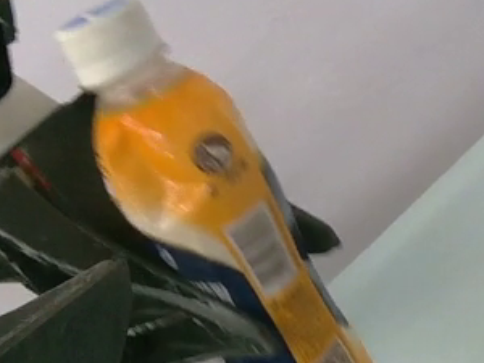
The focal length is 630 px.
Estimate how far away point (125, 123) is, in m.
0.203
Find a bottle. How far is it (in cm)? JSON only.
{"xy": [189, 178], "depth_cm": 20.4}
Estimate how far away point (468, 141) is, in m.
0.880
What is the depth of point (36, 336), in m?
0.101
